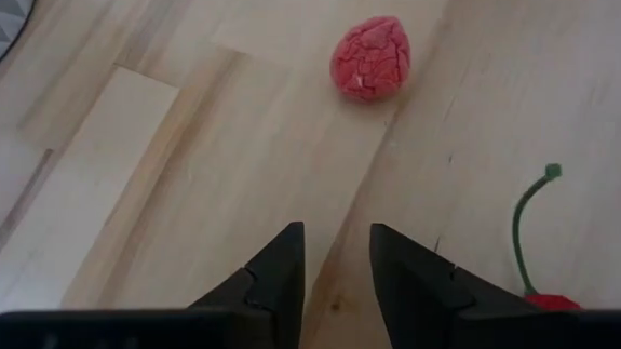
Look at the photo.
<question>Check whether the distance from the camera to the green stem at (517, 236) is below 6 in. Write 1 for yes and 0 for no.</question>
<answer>1</answer>
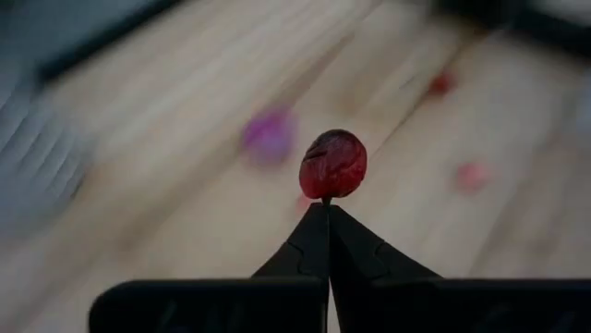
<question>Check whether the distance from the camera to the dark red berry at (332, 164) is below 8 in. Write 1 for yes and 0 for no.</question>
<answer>1</answer>
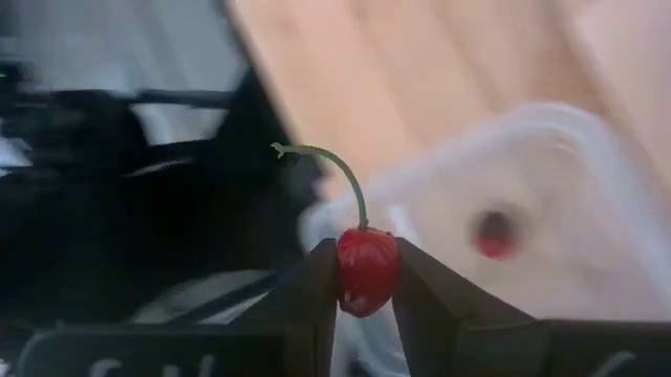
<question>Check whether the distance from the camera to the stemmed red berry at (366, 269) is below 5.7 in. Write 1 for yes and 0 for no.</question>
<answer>1</answer>
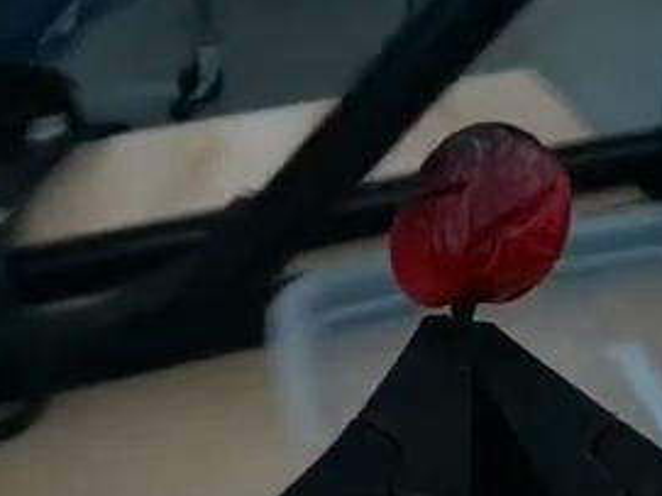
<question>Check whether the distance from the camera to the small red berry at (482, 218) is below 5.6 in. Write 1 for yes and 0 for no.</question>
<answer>1</answer>
